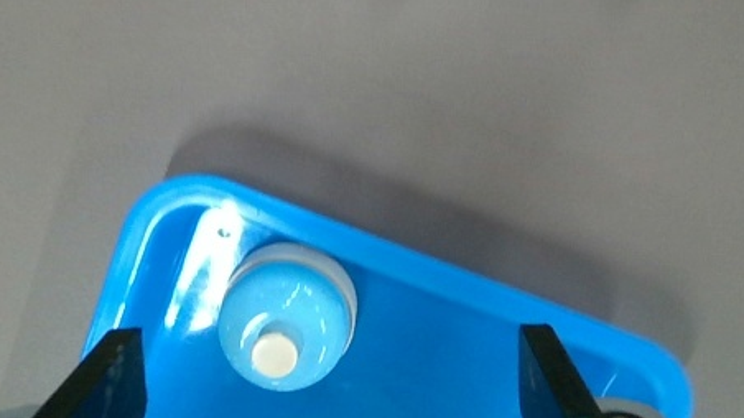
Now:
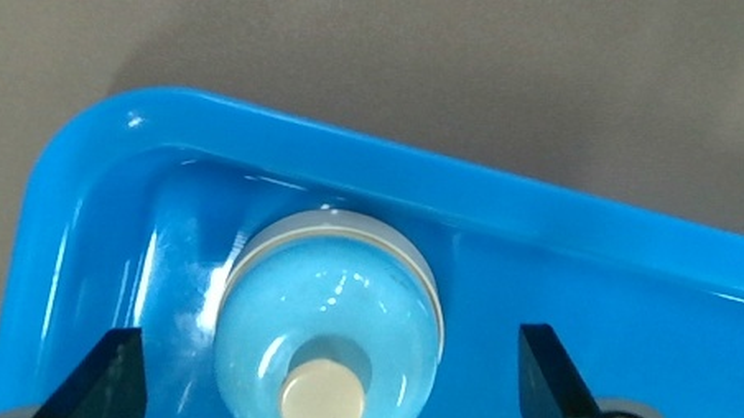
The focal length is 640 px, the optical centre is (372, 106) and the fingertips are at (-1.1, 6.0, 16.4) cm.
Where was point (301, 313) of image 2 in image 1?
[270, 305]
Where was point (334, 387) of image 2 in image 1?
[281, 349]
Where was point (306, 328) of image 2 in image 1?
[271, 314]
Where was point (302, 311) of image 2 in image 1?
[270, 305]
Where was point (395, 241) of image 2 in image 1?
[334, 269]
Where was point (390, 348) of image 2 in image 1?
[317, 331]
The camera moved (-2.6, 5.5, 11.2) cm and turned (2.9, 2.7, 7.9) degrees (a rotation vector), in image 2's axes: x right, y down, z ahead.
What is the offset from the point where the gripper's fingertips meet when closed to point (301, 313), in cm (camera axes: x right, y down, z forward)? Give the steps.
Same point in image 1: (270, 305)
Lens distortion: small
With the camera's turn undone = (270, 305) rotated by (-2.9, -2.7, -7.9) degrees = (268, 357)
Disparity in y = 357 - 313 = 44 px
Pixels from centre = 357 - 106 = 251 px
Depth = (focal length * move down - pixels from centre * move ahead) / disparity = (640 * 5.5 - 251 * 11.2) / 44 = (3520 - 2811.2) / 44 = 708.8 / 44 = 16.1 cm
Right of the camera = (x - centre x) * depth / focal length = (301 - 372) * 16.1 / 640 = -1.8 cm
Down from the camera = (y - centre y) * depth / focal length = (313 - 106) * 16.1 / 640 = 5.2 cm
From the fingertips = (right, down, depth) - fingertips = (-1.8, 5.2, 16.1) - (-1.1, 6.0, 16.4) = (-0.7, -0.8, -0.3) cm
Between the fingers? yes
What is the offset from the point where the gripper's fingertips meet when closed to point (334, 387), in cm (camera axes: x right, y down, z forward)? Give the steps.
Same point in image 1: (281, 349)
Lens distortion: small
With the camera's turn undone = (281, 349) rotated by (-2.9, -2.7, -7.9) degrees = (285, 401)
Disparity in x = 285 - 334 = -49 px
Pixels from centre = 285 - 372 = -87 px
Depth = (focal length * move right - pixels from centre * move ahead) / disparity = (640 * (-2.6) - (-87) * 11.2) / (-49) = (-1664 - (-974.4)) / (-49) = -689.6 / (-49) = 14.1 cm
Right of the camera = (x - centre x) * depth / focal length = (334 - 372) * 14.1 / 640 = -0.8 cm
Down from the camera = (y - centre y) * depth / focal length = (387 - 106) * 14.1 / 640 = 6.2 cm
From the fingertips = (right, down, depth) - fingertips = (-0.8, 6.2, 14.1) - (-1.1, 6.0, 16.4) = (0.3, 0.2, -2.3) cm
Between the fingers? yes
